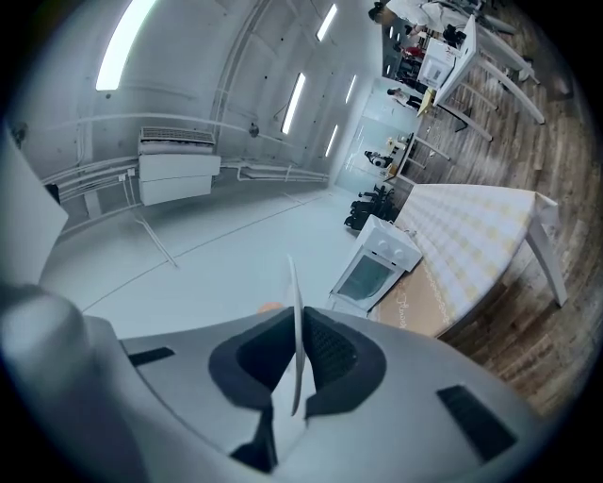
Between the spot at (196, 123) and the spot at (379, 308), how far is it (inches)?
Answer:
110.0
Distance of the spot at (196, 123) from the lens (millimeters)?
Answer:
1367
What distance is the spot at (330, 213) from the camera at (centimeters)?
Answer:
305.7
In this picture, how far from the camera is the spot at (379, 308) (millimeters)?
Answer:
620
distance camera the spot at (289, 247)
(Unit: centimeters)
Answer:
153.2
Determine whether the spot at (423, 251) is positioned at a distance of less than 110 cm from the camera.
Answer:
yes
